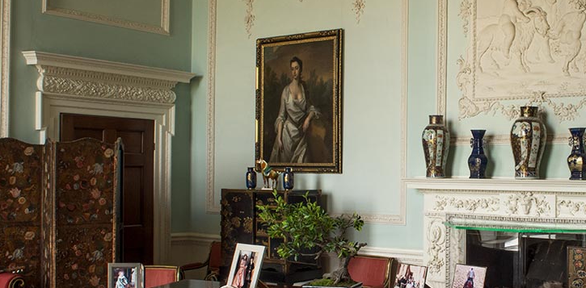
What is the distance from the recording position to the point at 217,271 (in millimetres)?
8099

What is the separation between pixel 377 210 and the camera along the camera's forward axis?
749cm

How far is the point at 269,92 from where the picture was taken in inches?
333

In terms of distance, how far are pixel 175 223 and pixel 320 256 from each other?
6.88ft

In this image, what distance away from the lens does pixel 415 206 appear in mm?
7178

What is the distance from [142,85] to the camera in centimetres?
870

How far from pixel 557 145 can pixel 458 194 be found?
950mm

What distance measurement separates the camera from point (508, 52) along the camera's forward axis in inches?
261

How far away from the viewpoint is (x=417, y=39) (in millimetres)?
7287

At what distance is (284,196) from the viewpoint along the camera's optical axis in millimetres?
7242

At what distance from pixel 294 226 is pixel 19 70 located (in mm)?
3385

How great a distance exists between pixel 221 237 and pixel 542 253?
3.44m

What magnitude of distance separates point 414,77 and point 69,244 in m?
3.38

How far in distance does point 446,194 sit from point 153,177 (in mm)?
3494

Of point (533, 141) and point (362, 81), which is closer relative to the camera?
point (533, 141)

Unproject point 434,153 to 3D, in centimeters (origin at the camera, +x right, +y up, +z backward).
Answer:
(124, -8, -682)

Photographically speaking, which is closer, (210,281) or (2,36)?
(210,281)

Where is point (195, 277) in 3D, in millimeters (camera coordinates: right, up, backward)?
(-1090, -1534, -9211)

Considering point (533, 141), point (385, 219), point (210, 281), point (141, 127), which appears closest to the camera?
point (210, 281)

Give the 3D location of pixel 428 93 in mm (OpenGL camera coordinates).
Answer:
(1245, 458, -7178)

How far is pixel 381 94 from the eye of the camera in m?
7.55

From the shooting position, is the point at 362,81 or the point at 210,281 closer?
the point at 210,281

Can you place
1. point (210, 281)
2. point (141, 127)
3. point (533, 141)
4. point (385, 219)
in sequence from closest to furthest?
1. point (210, 281)
2. point (533, 141)
3. point (385, 219)
4. point (141, 127)
